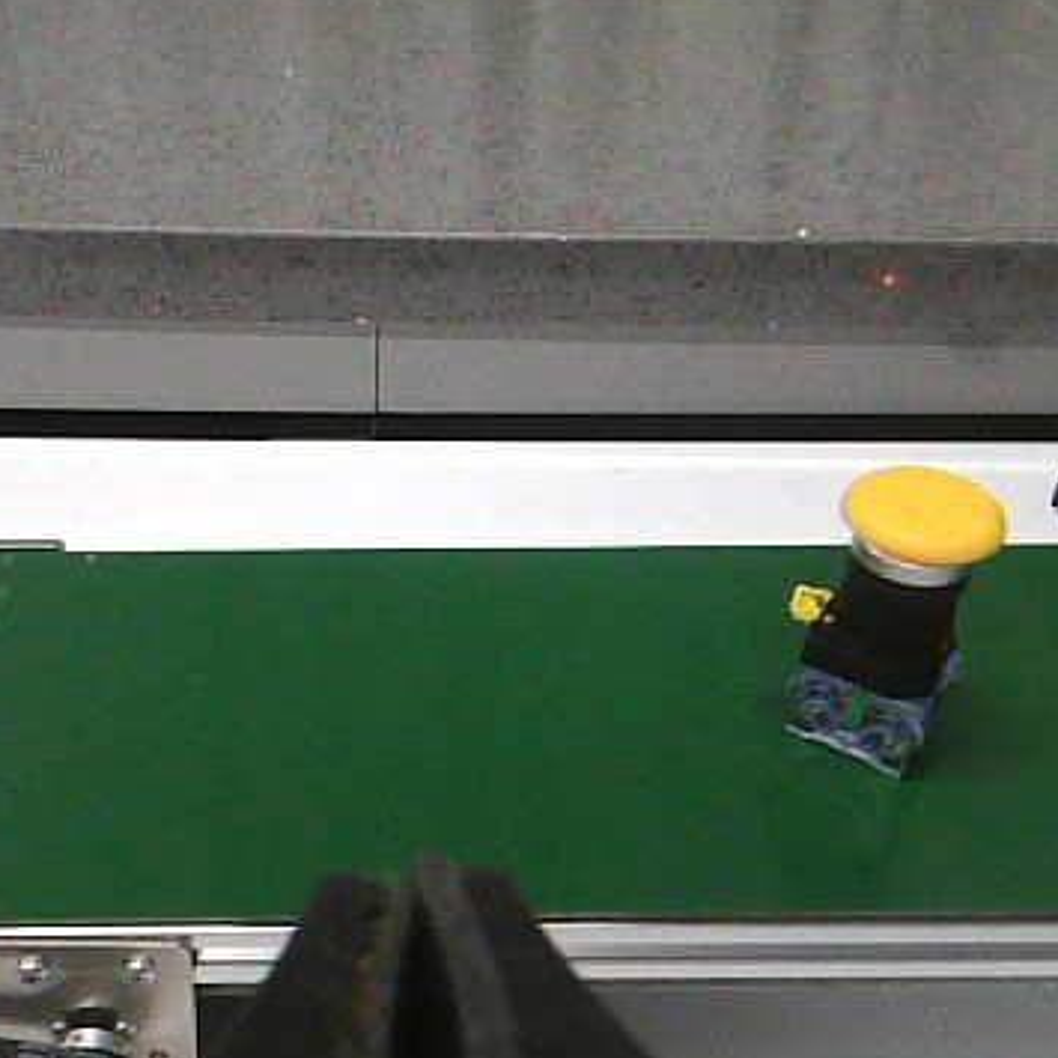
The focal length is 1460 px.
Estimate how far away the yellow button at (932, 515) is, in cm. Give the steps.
True size: about 3.9 cm
Opposite edges: (844, 515), (1005, 515)
Apparent size = 1005 - 844 = 161 px
Distance from the camera = focal length * true size / apparent size = 1460 * 3.9 / 161 = 35.4 cm
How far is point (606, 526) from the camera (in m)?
0.593
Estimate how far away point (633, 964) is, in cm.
35.0
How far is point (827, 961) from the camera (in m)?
0.352
